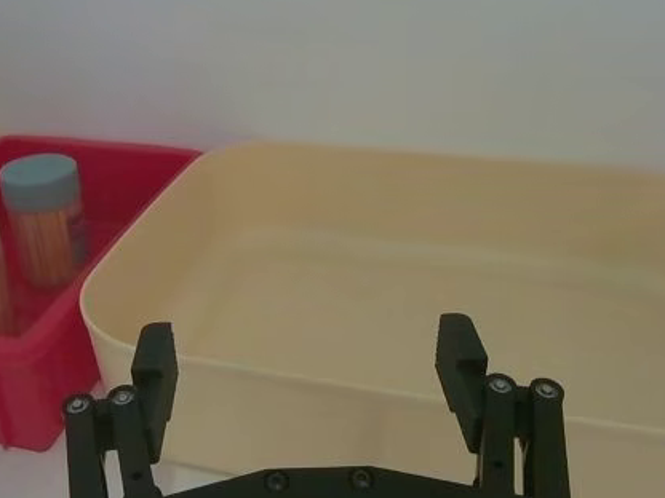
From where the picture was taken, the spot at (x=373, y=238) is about 441 millimeters away.
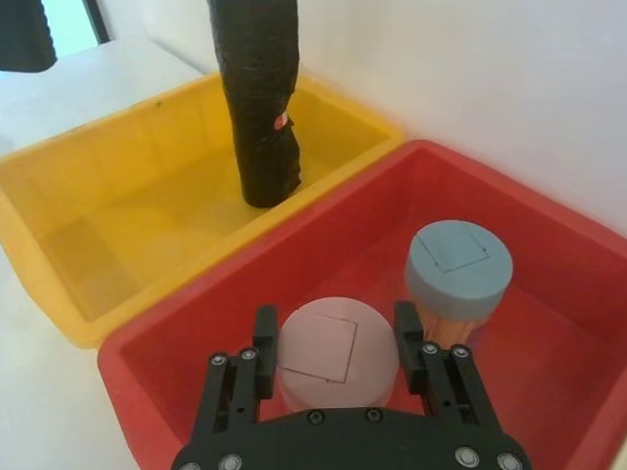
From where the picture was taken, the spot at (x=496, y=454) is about 104 millimeters away.
